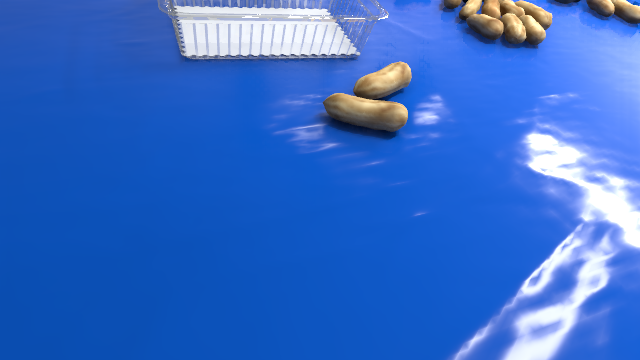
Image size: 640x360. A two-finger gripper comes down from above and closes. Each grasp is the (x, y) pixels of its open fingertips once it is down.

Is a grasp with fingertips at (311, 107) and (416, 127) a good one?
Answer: Yes

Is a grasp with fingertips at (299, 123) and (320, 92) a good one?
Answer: No

